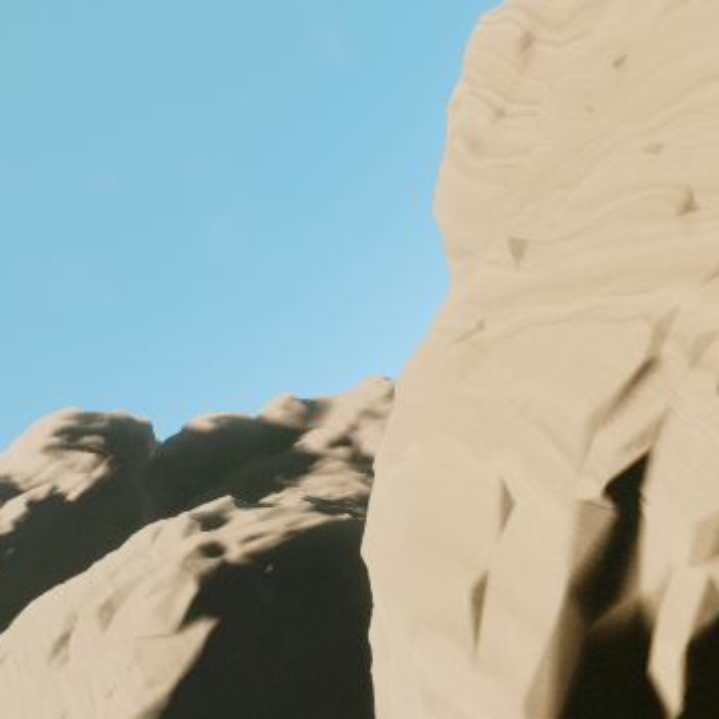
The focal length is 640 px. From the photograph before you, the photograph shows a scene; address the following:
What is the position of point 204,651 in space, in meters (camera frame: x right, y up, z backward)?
(-9.67, -18.76, -45.99)

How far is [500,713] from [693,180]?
28.6 feet

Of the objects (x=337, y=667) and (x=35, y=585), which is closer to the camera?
(x=337, y=667)

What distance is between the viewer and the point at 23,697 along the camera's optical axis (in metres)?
50.4

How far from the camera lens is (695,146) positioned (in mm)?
10875

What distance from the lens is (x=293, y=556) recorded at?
5327 cm

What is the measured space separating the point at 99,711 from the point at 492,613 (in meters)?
43.3

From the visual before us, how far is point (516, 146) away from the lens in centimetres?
2097

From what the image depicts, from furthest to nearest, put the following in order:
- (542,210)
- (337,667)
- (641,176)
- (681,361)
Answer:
(337,667) → (542,210) → (641,176) → (681,361)

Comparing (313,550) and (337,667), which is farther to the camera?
(313,550)

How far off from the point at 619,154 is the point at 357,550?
47.6 metres

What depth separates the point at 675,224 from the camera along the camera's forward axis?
9.53 metres

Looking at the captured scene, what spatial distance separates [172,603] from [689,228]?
47.1m

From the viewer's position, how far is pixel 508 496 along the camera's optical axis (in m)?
9.91

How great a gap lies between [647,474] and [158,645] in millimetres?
44944

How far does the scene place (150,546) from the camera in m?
56.2

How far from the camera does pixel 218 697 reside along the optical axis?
1810 inches

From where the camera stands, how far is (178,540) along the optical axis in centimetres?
5517

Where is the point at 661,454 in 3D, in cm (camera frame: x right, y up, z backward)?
(409, -125, -837)

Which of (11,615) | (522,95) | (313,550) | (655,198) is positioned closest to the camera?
(655,198)

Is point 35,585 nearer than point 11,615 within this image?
No

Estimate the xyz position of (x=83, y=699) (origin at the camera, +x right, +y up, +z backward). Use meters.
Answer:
(-17.12, -21.39, -46.32)

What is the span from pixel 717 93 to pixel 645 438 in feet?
25.4
